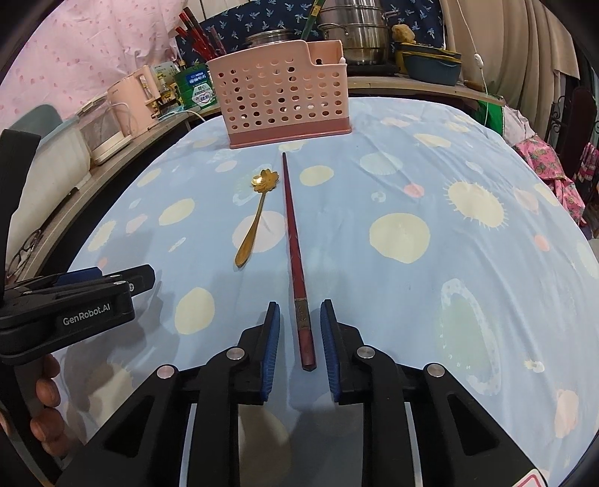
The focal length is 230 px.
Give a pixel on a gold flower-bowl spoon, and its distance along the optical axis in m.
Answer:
(255, 221), 0.189 m

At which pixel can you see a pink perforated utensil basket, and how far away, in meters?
(282, 97), 0.258 meters

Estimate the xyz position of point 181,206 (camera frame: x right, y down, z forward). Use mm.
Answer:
(-134, -51, 232)

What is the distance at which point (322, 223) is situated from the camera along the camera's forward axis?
173mm

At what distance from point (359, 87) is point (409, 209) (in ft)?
1.905

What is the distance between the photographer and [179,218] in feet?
0.711

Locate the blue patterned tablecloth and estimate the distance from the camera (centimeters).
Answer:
(431, 262), 13.4 centimeters

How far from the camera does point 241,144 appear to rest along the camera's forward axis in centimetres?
31.1

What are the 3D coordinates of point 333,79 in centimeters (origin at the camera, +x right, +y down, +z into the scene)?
(4.2, -22.6, 24.1)

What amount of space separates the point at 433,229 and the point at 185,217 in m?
0.225

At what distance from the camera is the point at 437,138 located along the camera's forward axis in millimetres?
254

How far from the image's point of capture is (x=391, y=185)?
0.193 m

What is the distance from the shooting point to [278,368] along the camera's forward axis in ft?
0.355

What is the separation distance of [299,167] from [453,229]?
16.4 cm

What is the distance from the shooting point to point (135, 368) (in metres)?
0.113

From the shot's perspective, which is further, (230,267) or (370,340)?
(230,267)

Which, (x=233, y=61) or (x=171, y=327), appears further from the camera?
(x=233, y=61)

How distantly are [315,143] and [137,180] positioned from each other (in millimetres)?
325

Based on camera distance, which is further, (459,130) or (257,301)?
(459,130)

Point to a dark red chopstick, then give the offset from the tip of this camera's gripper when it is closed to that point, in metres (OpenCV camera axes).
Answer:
(293, 239), offset (-0.006, -0.045, 0.034)

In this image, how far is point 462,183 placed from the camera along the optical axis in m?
0.181
